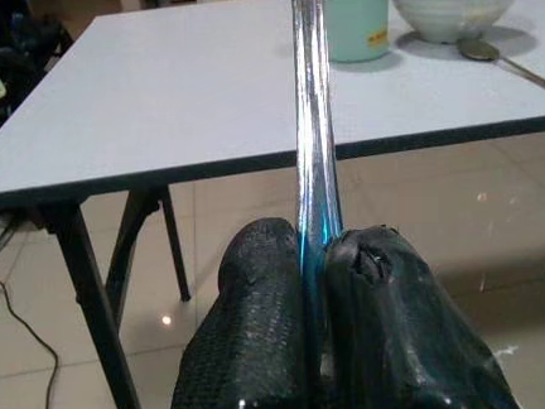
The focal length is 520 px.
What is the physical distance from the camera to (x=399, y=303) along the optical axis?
0.211 feet

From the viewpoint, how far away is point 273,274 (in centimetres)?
7.5

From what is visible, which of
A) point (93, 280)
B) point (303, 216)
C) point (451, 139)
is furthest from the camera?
point (93, 280)

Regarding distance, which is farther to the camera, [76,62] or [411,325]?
[76,62]

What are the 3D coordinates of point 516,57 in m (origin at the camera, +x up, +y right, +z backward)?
(0.153, 0.255, -0.531)

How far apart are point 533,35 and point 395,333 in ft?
2.07

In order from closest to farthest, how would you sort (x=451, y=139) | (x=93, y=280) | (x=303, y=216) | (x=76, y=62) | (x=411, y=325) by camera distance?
(x=411, y=325)
(x=303, y=216)
(x=451, y=139)
(x=93, y=280)
(x=76, y=62)

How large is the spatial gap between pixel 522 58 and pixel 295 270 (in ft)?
1.77

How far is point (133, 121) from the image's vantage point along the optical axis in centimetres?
49.0

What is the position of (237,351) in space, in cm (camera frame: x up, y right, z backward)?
(-1.8, -0.4, -6.1)

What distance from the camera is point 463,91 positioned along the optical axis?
0.47m

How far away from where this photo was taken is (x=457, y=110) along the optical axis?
0.44 meters

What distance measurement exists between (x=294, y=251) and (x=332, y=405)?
24mm

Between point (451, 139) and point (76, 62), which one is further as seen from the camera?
point (76, 62)

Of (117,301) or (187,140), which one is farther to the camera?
(117,301)

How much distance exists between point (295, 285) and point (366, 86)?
1.488 feet

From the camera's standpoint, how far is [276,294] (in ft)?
0.23

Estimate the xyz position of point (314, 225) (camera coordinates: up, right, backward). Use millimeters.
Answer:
(-4, 8, -101)

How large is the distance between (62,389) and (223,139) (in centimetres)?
80.5

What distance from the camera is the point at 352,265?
75 mm

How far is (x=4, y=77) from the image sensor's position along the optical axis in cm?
135.9

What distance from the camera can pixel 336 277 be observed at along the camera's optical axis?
0.257ft
